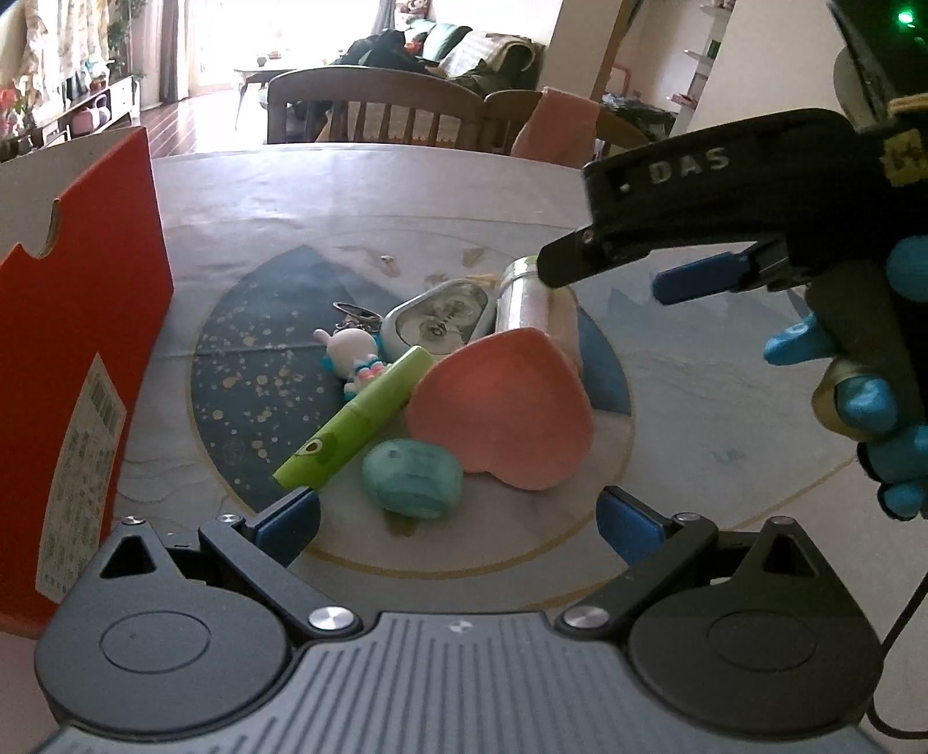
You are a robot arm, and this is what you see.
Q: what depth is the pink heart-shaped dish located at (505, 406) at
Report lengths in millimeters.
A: 168 mm
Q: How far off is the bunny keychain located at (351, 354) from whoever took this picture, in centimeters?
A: 19.5 cm
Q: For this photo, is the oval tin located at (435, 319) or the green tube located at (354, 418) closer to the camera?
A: the green tube
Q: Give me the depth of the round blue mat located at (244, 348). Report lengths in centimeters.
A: 20.5 cm
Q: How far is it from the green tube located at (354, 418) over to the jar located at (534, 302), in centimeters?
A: 10.6 cm
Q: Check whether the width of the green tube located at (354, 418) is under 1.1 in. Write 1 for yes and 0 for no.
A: 1
